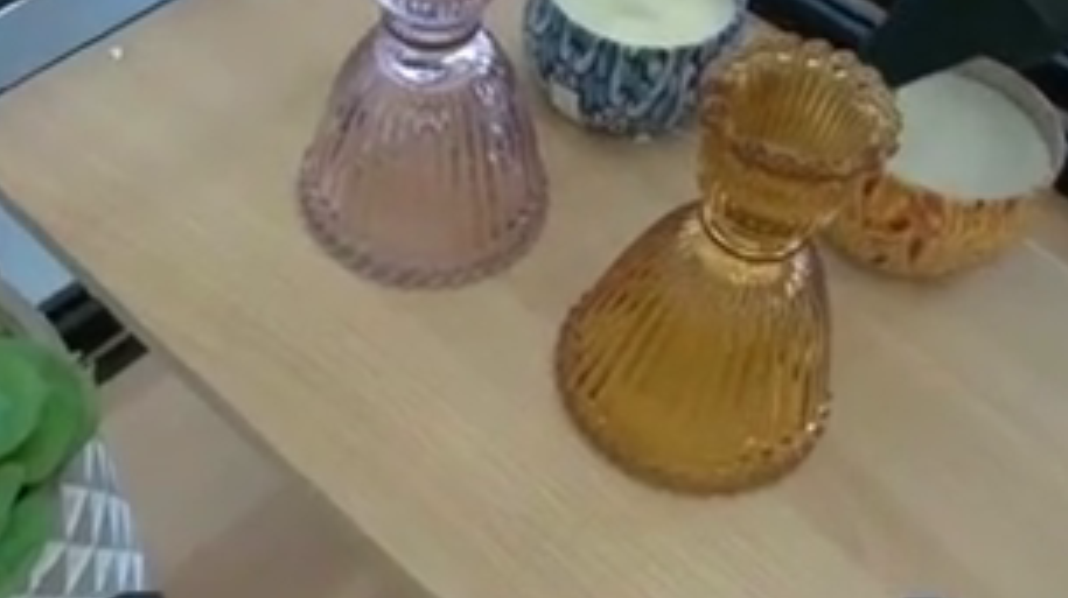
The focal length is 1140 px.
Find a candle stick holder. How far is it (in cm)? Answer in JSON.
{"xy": [695, 344], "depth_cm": 25.6}
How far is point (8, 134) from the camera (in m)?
0.326
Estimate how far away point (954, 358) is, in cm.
30.2
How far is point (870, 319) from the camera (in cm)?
30.7
